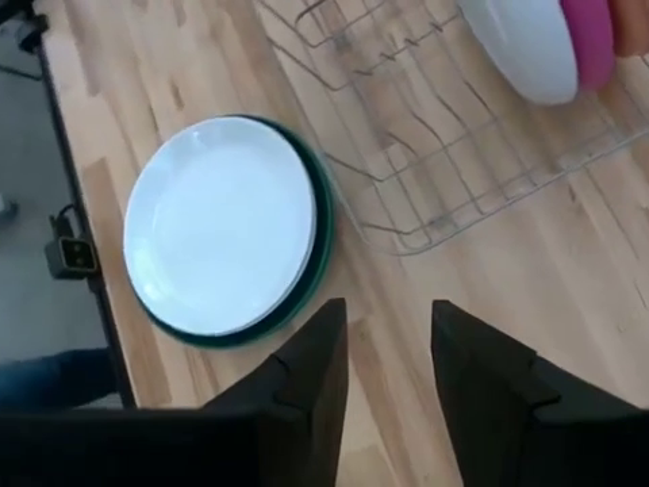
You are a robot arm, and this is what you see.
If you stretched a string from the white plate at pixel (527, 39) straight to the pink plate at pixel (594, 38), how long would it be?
about 4.2 cm
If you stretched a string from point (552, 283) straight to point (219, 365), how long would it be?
about 36.1 cm
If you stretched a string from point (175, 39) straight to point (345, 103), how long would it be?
about 26.1 cm
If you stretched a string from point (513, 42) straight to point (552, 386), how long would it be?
about 31.4 cm
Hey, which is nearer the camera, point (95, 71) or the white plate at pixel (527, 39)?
the white plate at pixel (527, 39)
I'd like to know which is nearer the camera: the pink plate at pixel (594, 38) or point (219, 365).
the pink plate at pixel (594, 38)
